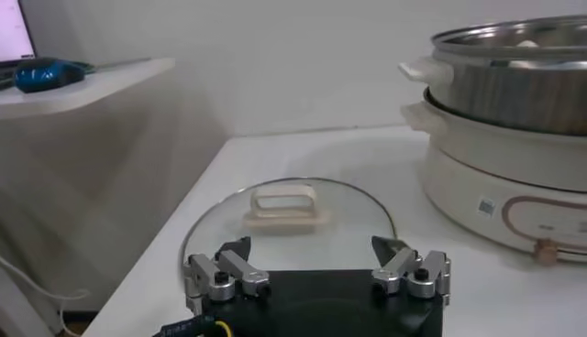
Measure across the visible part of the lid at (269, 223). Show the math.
Real span ≈ 28.7 cm
Edge pixels: (194, 223), (393, 223)
Apparent span = 393 − 194 = 199 px
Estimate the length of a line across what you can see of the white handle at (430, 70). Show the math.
Real span ≈ 6.1 cm
Edge pixels: (400, 70), (452, 70)
Apparent span = 452 − 400 = 52 px
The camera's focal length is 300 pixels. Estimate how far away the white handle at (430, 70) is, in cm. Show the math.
Distance from the camera = focal length × real span ÷ apparent span = 300 × 6.1 ÷ 52 = 35.2 cm
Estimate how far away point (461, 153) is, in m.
0.349
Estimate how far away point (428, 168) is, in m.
0.431
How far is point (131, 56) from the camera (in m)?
0.701
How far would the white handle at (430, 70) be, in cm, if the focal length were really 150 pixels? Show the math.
Distance from the camera = focal length × real span ÷ apparent span = 150 × 6.1 ÷ 52 = 17.6 cm
